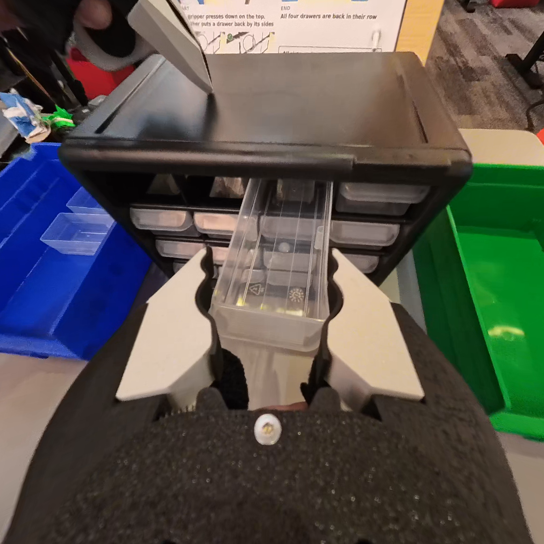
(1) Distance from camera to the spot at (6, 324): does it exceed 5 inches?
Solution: Yes
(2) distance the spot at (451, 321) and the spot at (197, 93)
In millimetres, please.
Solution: 317 millimetres
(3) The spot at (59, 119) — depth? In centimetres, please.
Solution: 51.3 centimetres
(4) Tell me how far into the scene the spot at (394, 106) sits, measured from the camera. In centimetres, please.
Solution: 15.7 centimetres
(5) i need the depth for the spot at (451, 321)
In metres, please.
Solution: 0.238 metres
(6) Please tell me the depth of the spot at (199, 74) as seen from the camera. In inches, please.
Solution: 6.3 inches
